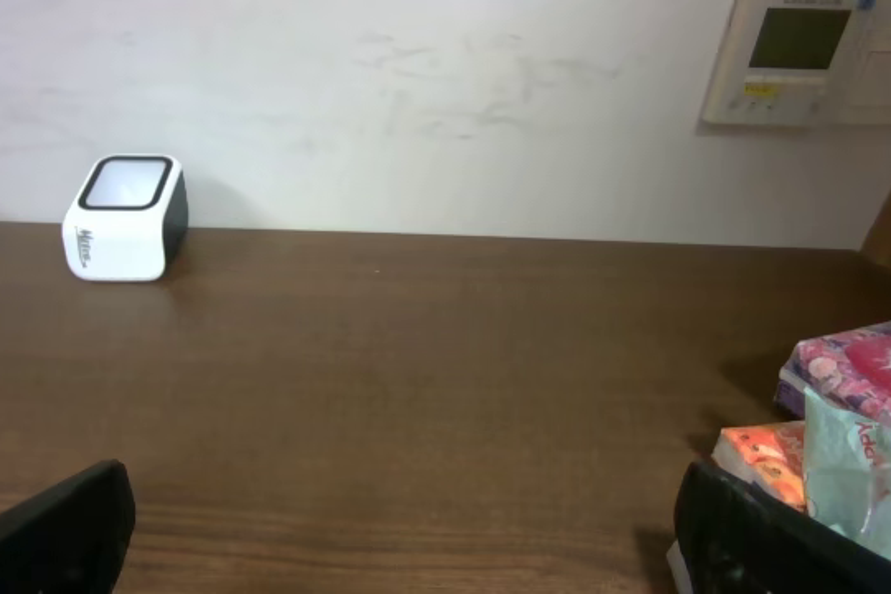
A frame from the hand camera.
Do we move right or left to line up with the pink packet? The lateral correction needed for the pink packet is to the right.
How far does the arm still need to advance before the fingertips are even with the pink packet in mm? Along the tool axis, the pink packet sits beyond the tool tip by 213 millimetres.
